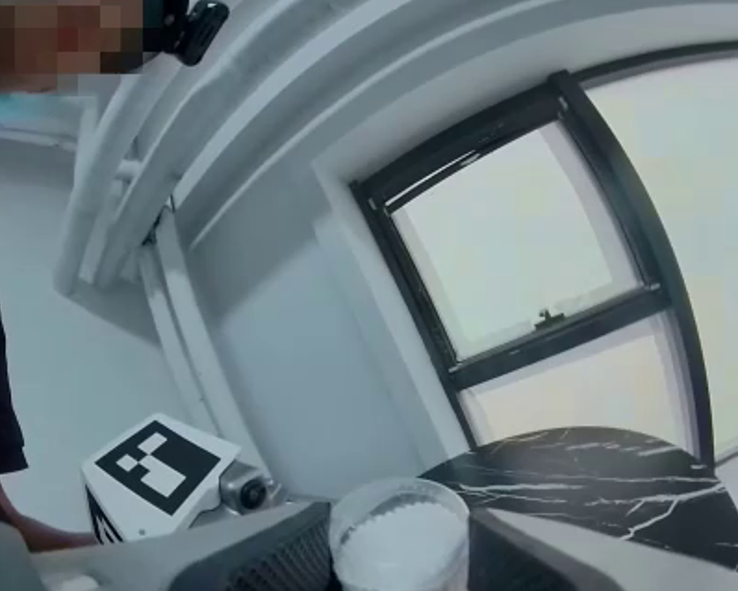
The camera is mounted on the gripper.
depth at the spot at pixel column 293, row 412:
1.000 metres.
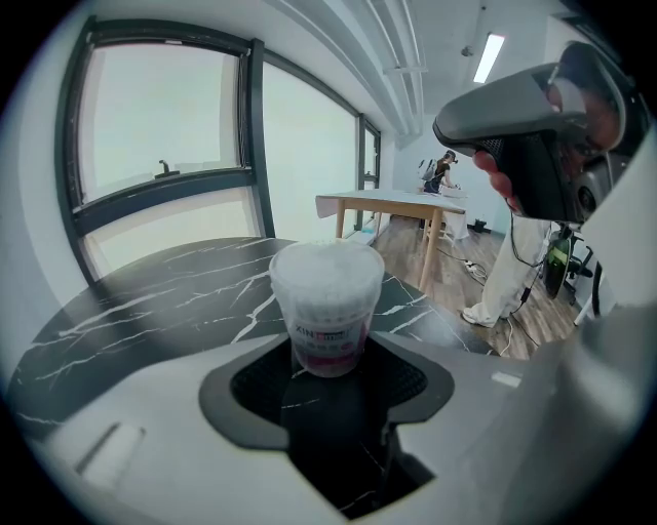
depth at the cotton swab container located at column 325, row 303:
0.066 metres.
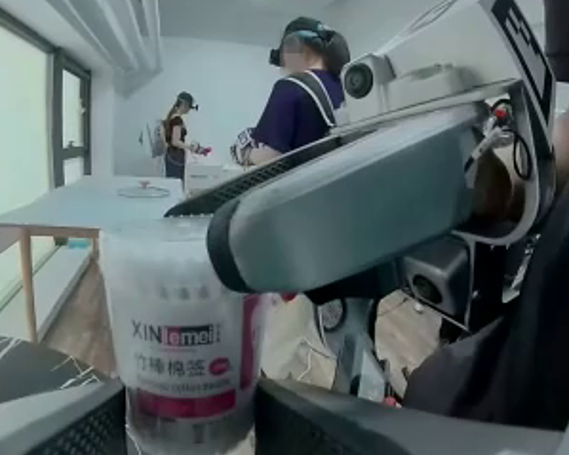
depth at the container located at column 185, row 334:
0.065 metres.
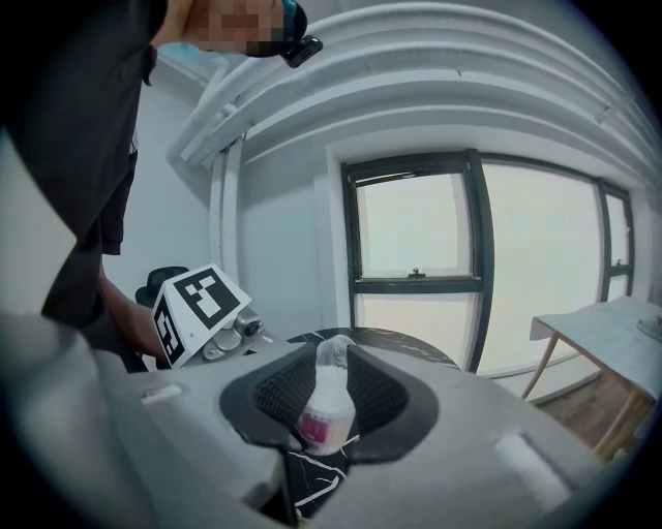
depth at the spot at pixel column 197, row 248:
1.063 metres.
